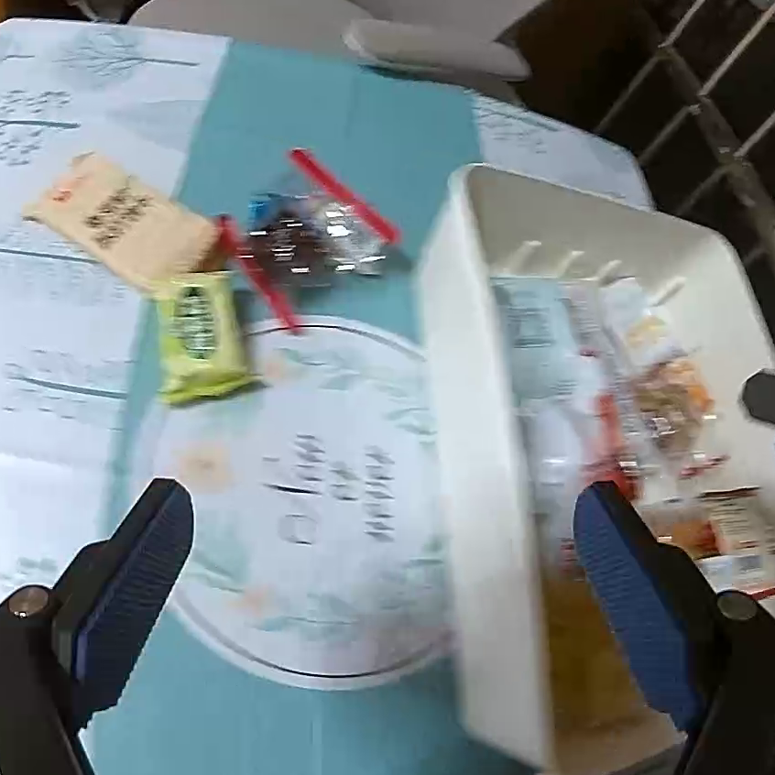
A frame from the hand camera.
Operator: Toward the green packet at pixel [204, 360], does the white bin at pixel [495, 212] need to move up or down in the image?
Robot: down
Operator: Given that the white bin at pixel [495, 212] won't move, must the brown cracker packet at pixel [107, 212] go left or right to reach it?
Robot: right
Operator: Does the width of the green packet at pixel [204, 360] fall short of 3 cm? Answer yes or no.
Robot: no
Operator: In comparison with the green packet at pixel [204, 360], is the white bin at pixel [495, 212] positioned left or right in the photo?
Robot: right
